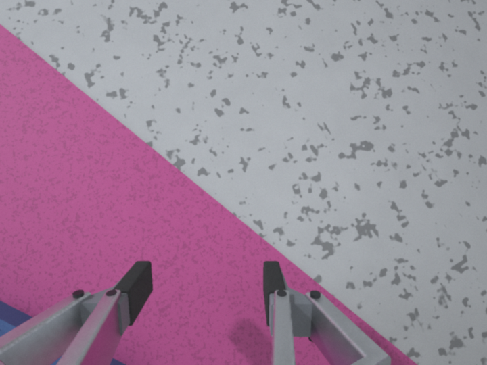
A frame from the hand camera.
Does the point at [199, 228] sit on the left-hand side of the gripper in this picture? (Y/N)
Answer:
Y
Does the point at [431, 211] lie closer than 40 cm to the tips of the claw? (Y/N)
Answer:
Y
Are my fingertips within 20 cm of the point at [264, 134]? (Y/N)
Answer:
Y
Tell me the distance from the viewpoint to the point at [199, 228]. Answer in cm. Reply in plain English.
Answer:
21.4 cm.
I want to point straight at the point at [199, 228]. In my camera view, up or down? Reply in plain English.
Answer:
Camera frame says up.
